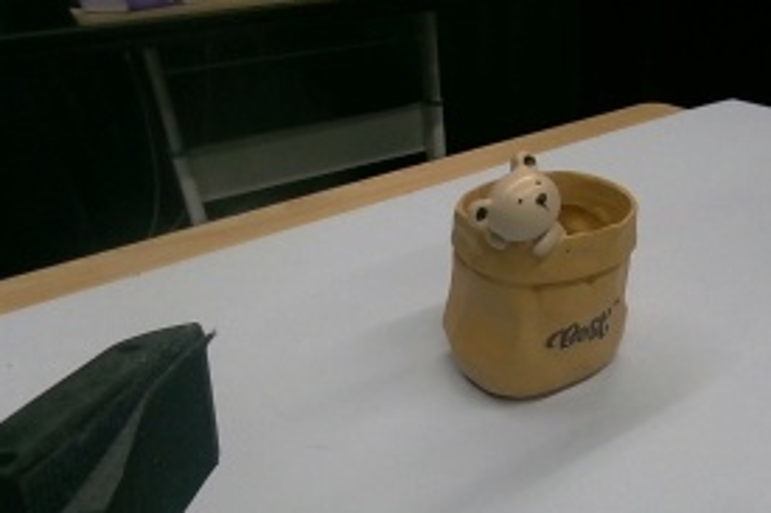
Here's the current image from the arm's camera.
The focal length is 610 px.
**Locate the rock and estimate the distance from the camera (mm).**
Not in view.

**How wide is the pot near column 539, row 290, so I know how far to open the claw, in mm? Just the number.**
74

